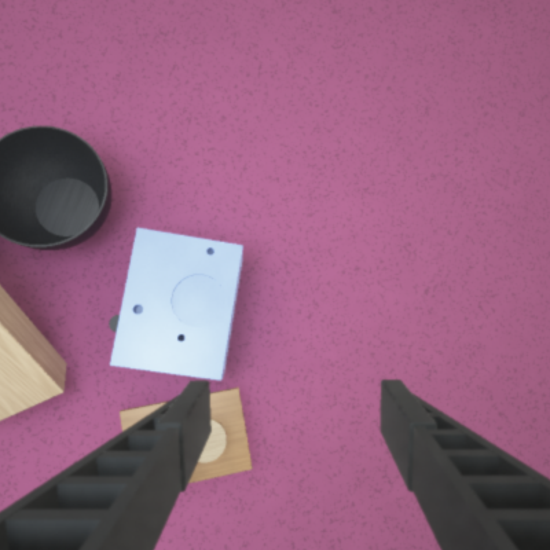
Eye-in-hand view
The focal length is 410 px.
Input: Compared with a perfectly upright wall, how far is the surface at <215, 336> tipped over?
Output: 90 deg
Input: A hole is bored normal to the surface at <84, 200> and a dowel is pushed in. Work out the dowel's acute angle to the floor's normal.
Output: 0 deg
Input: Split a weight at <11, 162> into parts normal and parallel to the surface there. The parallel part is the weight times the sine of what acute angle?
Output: 71 deg
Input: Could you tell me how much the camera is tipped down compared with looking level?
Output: 78 deg
